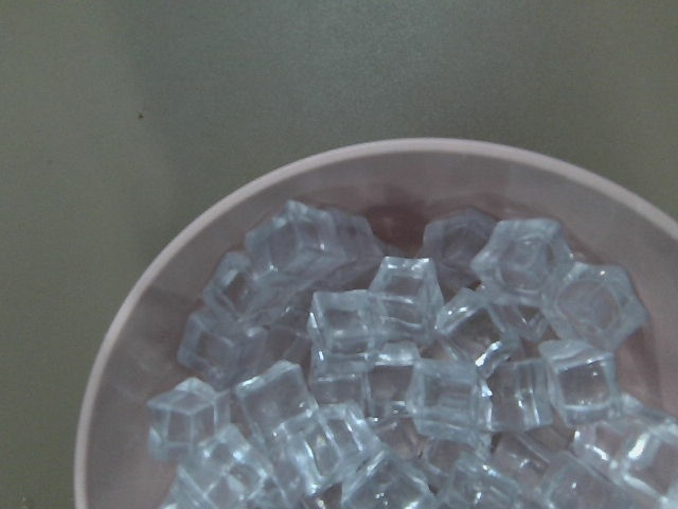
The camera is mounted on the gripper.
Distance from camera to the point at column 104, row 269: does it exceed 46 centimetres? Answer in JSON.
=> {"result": false}
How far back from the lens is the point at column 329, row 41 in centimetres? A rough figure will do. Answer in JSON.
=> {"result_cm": 23}
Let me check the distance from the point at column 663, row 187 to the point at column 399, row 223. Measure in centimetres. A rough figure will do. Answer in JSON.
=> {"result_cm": 12}
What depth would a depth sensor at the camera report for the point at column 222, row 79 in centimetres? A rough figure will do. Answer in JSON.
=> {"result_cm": 24}
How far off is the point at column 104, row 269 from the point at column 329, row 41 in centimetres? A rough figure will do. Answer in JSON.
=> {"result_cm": 16}
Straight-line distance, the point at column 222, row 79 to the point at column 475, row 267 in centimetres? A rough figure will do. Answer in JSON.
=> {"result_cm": 15}
